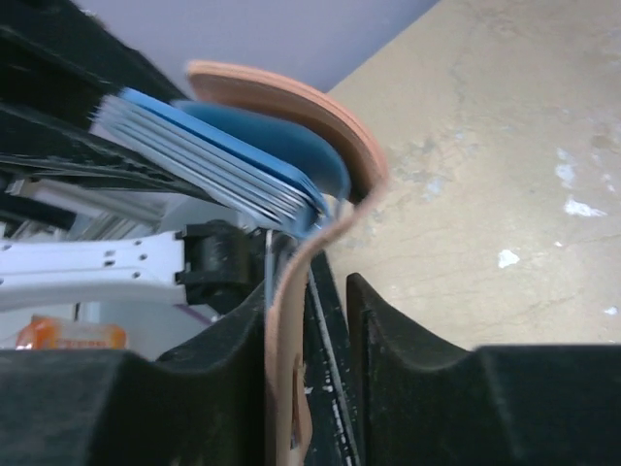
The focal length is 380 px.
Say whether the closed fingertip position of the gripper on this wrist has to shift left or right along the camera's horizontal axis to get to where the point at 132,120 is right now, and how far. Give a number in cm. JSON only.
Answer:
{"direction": "left", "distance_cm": 4.8}

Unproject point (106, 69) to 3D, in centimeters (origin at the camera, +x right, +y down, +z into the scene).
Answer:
(-6.2, -5.0, 11.1)

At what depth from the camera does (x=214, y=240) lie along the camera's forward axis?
38.6cm

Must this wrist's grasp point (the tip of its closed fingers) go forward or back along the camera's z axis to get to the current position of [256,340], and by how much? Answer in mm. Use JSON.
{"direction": "back", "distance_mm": 64}

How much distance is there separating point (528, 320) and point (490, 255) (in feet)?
0.216

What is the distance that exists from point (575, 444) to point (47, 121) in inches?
5.31

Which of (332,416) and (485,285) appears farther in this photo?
(332,416)

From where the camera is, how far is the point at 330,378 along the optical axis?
1.376 feet

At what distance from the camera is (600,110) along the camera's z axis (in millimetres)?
333

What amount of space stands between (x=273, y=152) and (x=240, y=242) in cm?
31.0

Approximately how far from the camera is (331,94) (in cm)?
55.5

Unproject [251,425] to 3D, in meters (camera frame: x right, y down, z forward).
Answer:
(-0.013, 0.037, 0.075)

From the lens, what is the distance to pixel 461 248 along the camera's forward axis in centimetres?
37.4

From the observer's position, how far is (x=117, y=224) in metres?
0.843

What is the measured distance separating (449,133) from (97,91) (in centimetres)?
37.7

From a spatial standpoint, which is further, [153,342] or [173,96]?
[153,342]

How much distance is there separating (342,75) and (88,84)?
1.725ft

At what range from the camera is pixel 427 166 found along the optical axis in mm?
423

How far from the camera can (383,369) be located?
0.202 ft

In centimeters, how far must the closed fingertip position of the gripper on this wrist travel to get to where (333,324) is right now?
30.1

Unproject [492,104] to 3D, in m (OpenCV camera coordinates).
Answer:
(0.184, -0.140, 0.396)

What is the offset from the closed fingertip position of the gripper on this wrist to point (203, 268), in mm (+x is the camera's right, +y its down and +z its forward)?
(-110, 14, 224)

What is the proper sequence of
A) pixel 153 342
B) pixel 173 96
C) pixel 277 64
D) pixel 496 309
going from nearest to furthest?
pixel 173 96
pixel 496 309
pixel 277 64
pixel 153 342

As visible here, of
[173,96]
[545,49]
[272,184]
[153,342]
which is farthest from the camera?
[153,342]

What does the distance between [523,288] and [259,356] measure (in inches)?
12.34

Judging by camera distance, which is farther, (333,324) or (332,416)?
(333,324)

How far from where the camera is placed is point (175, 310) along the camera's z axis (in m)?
0.620
